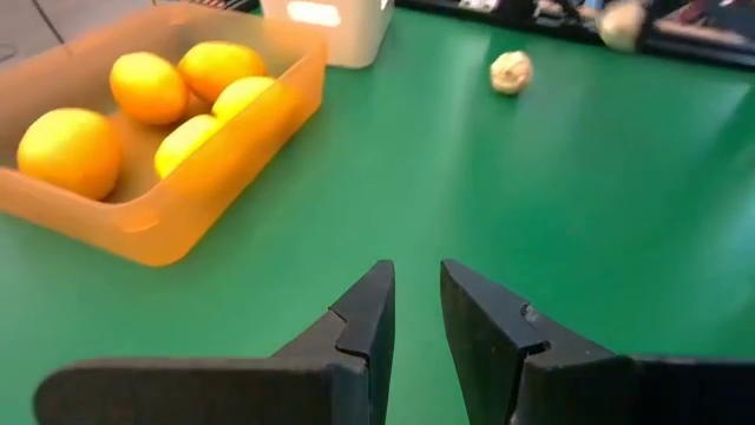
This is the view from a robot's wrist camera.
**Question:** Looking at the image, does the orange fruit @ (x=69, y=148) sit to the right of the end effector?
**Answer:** No.

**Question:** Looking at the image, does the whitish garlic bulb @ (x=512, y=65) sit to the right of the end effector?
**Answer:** Yes.

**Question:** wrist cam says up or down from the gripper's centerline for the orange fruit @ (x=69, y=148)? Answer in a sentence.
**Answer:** To face the orange fruit @ (x=69, y=148) head-on, the arm should shift in its camera frame up.

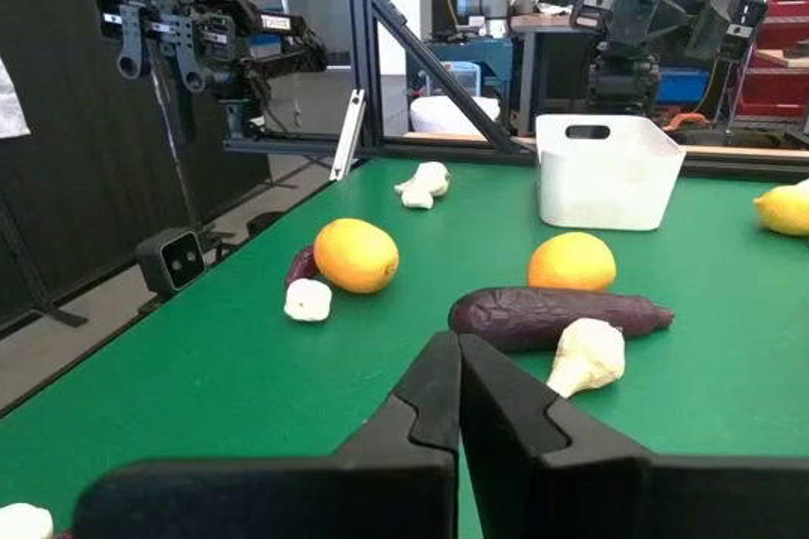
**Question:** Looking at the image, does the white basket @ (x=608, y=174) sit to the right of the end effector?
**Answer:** Yes.

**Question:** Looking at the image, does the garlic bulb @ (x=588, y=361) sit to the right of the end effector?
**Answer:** Yes.

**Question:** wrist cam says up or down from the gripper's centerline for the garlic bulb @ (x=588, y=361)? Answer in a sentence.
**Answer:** To face the garlic bulb @ (x=588, y=361) head-on, the arm should shift in its camera frame down.

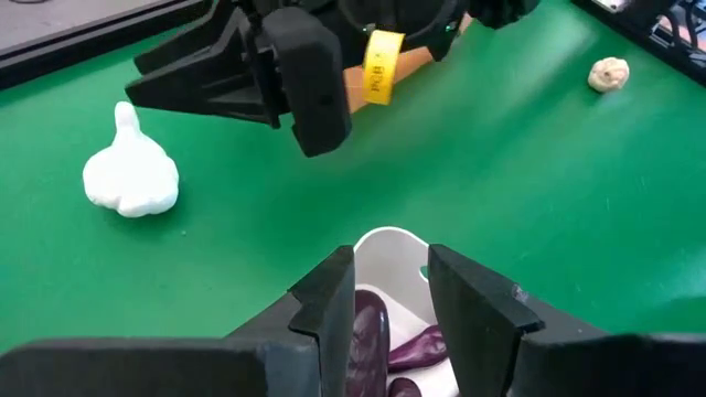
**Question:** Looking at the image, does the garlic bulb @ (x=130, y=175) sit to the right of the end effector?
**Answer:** No.

